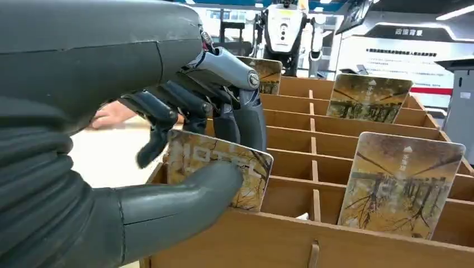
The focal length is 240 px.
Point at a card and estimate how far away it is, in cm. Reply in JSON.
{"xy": [405, 167], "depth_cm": 12.4}
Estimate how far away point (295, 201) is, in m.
0.139
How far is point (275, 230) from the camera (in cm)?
11.9
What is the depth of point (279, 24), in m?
1.618
